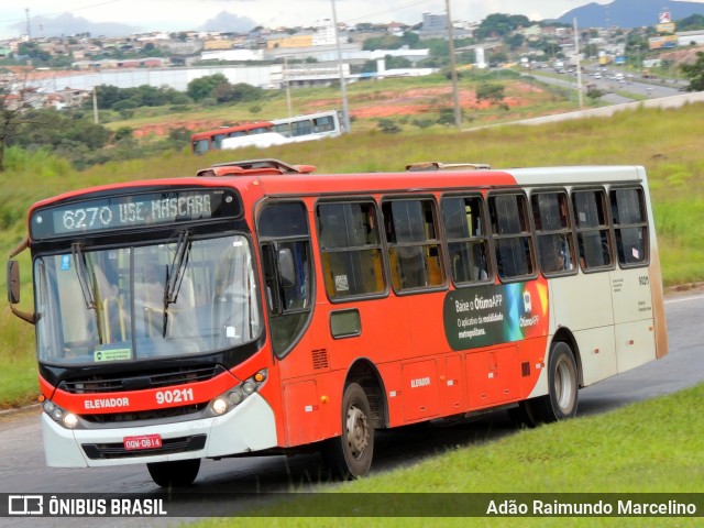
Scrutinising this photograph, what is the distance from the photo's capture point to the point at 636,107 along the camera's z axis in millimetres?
70250

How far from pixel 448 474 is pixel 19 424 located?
8288 mm

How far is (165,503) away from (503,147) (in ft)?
151

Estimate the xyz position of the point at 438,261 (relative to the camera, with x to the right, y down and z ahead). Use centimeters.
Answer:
(87, -3, 1384)

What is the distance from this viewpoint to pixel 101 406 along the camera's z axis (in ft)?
36.6

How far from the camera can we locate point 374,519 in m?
9.01

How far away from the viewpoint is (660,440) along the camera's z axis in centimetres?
1202

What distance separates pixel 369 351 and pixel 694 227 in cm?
2670

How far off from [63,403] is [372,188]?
11.8 ft

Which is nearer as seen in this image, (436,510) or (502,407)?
(436,510)

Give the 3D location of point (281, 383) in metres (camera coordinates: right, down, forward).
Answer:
(-0.58, 0.98, 11.18)

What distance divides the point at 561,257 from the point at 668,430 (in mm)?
3914

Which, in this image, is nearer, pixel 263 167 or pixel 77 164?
pixel 263 167

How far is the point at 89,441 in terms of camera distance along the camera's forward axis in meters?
11.2

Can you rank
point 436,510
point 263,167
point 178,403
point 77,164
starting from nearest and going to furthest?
point 436,510 → point 178,403 → point 263,167 → point 77,164

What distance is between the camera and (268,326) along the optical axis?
36.6 ft

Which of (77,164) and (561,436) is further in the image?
(77,164)

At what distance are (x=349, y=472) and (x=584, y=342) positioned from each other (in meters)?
5.39

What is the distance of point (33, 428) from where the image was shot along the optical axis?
16.9 metres

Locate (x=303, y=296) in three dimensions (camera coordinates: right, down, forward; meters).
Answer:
(-0.42, 0.28, 11.73)

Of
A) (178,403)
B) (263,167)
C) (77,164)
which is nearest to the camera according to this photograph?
(178,403)

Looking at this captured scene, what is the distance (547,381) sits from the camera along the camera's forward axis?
607 inches

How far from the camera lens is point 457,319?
13891 mm
